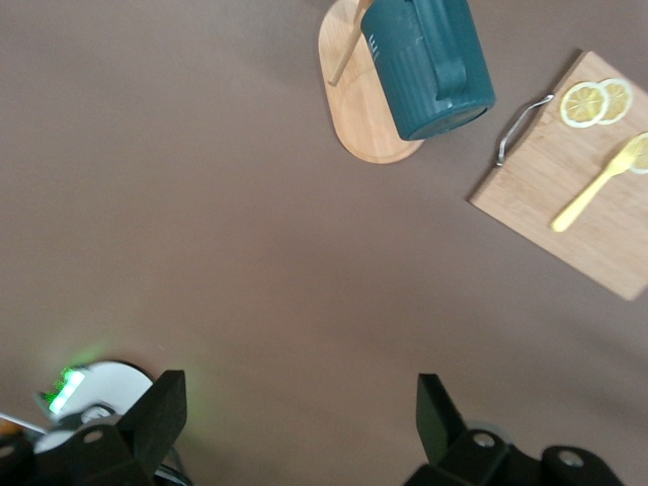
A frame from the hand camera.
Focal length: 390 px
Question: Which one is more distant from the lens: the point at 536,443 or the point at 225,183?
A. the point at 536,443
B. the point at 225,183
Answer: A

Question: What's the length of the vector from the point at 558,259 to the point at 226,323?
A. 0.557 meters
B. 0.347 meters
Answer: A

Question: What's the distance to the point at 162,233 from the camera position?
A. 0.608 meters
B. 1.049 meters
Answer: A

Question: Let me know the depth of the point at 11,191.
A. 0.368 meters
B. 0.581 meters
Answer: B

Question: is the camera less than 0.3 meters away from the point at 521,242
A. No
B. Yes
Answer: A

